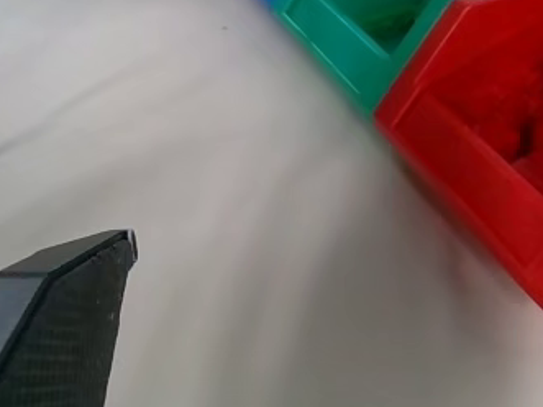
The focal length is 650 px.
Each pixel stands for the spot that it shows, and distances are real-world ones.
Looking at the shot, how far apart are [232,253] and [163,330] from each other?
45 mm

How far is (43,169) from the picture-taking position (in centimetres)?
33.3

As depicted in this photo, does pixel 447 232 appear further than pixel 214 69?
No

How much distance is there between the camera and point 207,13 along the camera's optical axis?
1.439 ft

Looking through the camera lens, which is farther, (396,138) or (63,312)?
(396,138)

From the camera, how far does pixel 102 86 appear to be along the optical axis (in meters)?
0.387

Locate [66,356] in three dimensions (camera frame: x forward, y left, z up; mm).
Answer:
(77, 24, -18)

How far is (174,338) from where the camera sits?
247mm

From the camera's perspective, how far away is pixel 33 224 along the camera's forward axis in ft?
0.994

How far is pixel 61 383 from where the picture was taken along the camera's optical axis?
0.246 ft

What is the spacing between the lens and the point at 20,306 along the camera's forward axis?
7.2 cm

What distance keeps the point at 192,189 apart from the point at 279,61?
0.116 m

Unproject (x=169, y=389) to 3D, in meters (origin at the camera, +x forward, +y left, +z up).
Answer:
(0.231, 0.035, -0.065)

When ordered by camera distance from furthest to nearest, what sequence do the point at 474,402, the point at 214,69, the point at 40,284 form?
the point at 214,69, the point at 474,402, the point at 40,284

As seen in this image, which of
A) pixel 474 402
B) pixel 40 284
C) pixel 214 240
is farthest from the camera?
pixel 214 240

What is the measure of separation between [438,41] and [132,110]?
0.177m

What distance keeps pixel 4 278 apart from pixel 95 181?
25.1cm

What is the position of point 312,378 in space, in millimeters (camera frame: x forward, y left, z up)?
(228, -14, -61)

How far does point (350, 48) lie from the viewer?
0.316 metres

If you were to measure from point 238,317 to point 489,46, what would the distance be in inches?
6.14

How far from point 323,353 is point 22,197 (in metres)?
0.169

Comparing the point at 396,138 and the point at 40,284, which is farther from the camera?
the point at 396,138

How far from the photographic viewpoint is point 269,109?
352 mm
